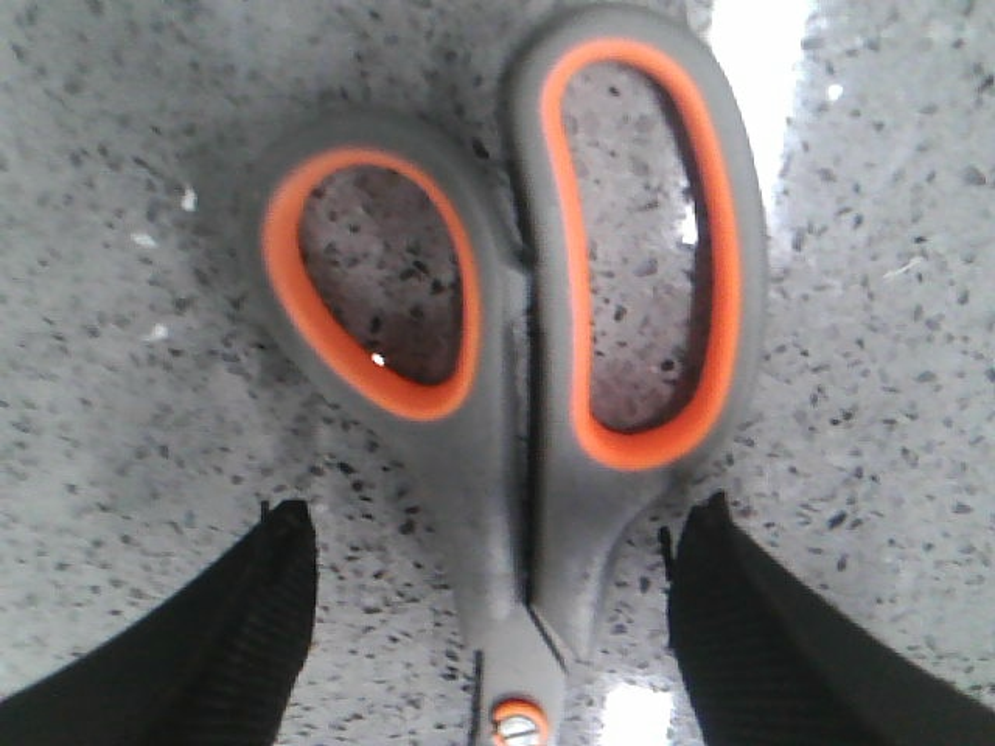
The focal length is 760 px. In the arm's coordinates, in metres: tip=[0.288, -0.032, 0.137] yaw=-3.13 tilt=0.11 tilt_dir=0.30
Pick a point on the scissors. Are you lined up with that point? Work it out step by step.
Scissors: at (558, 358)
Spot straight below the gripper: (502, 515)
Offset right in the image ≈ 0.007 m
Offset up in the image ≈ 0.029 m
Image right, in the arm's axes = (cos(yaw), sin(yaw)) = (cos(-3.13), sin(-3.13)) = (-1.000, -0.012)
Image up, in the arm's axes = (-sin(yaw), cos(yaw)) = (0.012, -1.000)
Move = offset right · image right + offset up · image up = 0.007 · (-1.000, -0.012) + 0.029 · (0.012, -1.000) = (-0.007, -0.029) m
Target = tip + move = (0.288, -0.032) + (-0.007, -0.029) = (0.281, -0.061) m
Distance to move = √((-0.007)² + (-0.029)²) = 0.030 m
Lined up (within 0.02 m)? 0.030 ≥ 0.02, so no
